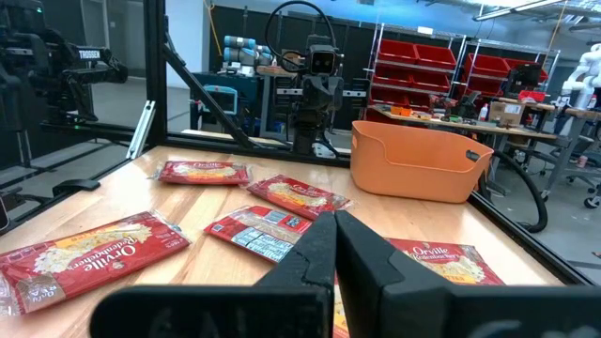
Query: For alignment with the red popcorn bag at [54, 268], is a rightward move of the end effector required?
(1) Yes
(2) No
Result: 2
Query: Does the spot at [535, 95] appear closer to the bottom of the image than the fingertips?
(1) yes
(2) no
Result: 2
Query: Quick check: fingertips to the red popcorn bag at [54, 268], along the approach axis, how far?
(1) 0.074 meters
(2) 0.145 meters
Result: 2
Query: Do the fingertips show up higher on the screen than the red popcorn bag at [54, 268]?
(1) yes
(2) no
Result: 1
